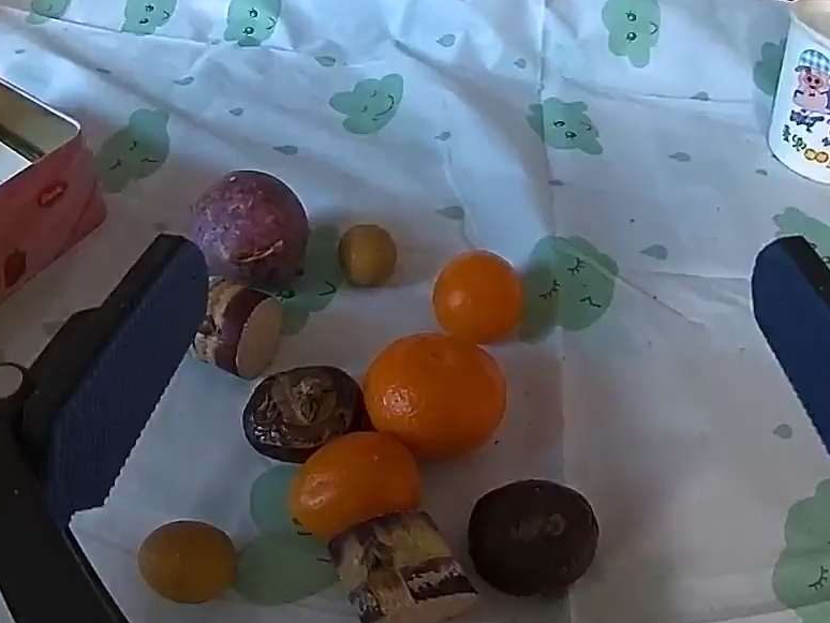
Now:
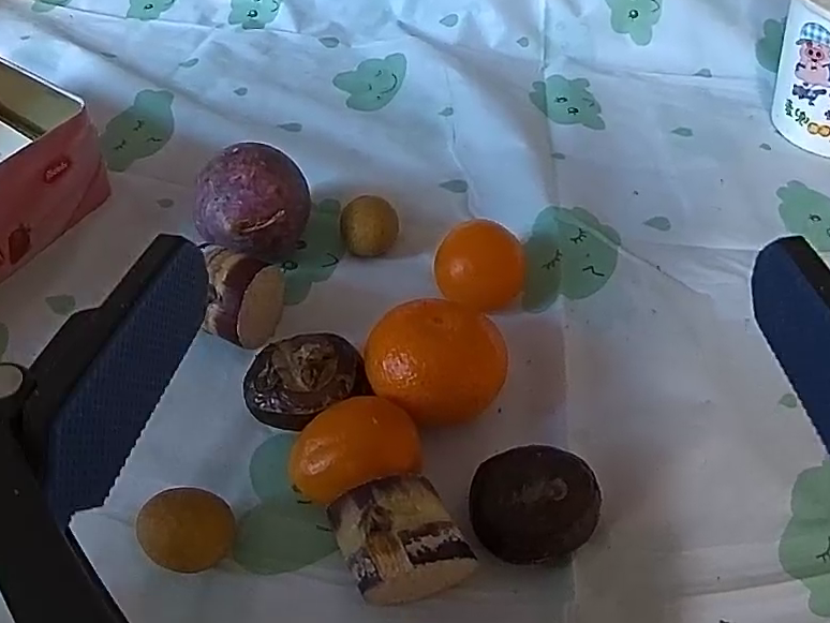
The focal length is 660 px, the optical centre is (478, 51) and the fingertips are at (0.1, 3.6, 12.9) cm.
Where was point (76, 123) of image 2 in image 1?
[72, 147]
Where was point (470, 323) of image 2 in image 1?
[468, 357]
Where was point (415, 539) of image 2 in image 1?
[417, 575]
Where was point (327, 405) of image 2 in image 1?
[327, 440]
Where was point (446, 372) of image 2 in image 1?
[445, 407]
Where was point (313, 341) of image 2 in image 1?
[312, 375]
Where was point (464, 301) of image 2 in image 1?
[463, 335]
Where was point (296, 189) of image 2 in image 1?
[294, 217]
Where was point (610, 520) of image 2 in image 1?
[607, 554]
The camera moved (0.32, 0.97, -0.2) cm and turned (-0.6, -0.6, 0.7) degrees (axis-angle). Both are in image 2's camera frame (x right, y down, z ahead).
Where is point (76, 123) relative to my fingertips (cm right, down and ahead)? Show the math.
Match in image 1: (72, 147)
Lens distortion: too large to triangulate
Depth ≈ 25.1 cm
Right of the camera ≈ -17.8 cm
Down from the camera ≈ 3.2 cm
Offset = (right, down, depth) - fingertips = (-17.8, 3.2, 25.1) - (0.1, 3.6, 12.9) = (-17.9, -0.4, 12.2) cm
If I closed now, would that point be between the fingertips? no
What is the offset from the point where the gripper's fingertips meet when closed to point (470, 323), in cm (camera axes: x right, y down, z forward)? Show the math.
Match in image 1: (468, 357)
Lens distortion: too large to triangulate
Depth ≈ 20.1 cm
Right of the camera ≈ -0.3 cm
Down from the camera ≈ 8.8 cm
Offset = (right, down, depth) - fingertips = (-0.3, 8.8, 20.1) - (0.1, 3.6, 12.9) = (-0.4, 5.2, 7.2) cm
If I closed now, would that point be between the fingertips? no
